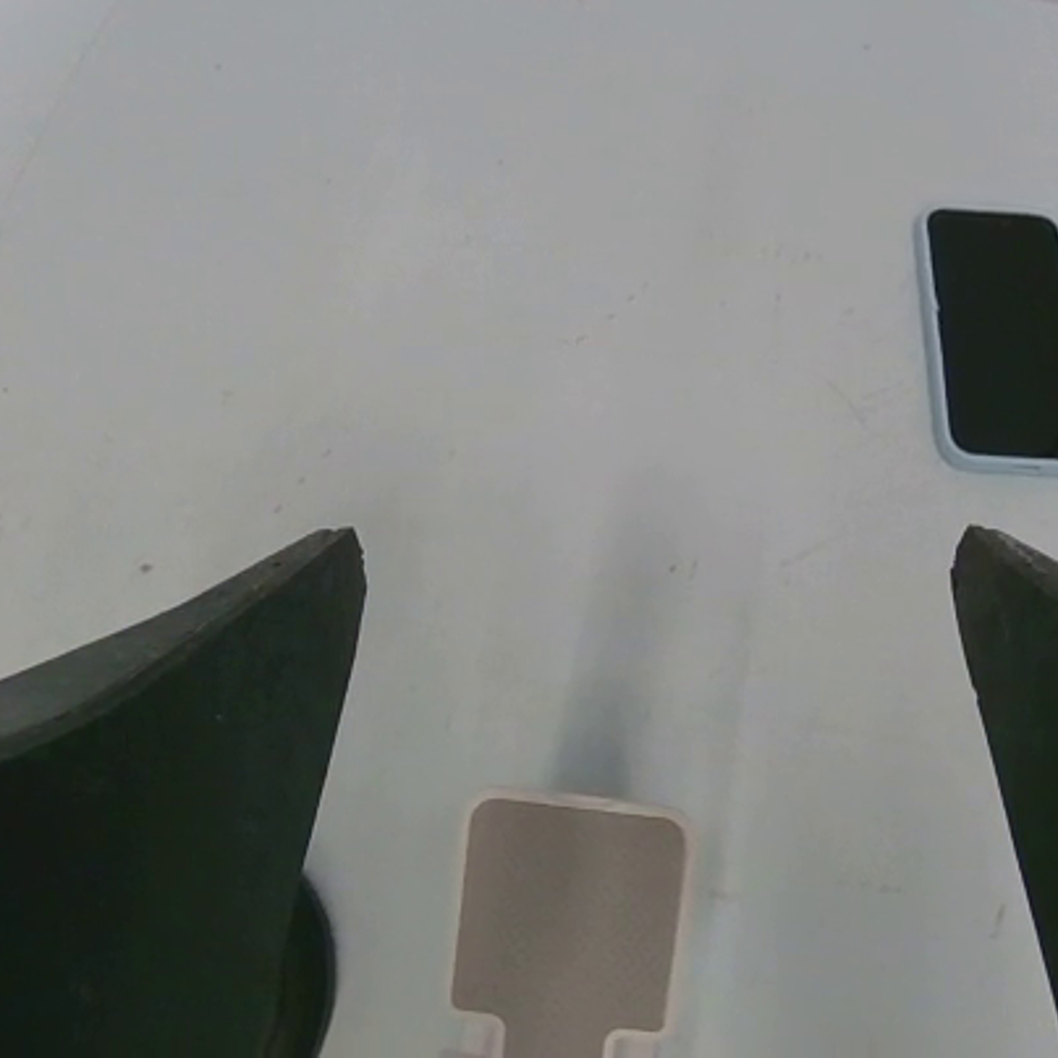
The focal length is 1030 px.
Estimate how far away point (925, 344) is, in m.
0.498
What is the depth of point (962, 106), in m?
0.580
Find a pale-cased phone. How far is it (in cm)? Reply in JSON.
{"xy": [1017, 341], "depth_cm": 49.0}
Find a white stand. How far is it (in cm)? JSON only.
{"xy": [572, 912], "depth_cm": 27.5}
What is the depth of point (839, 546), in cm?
44.4
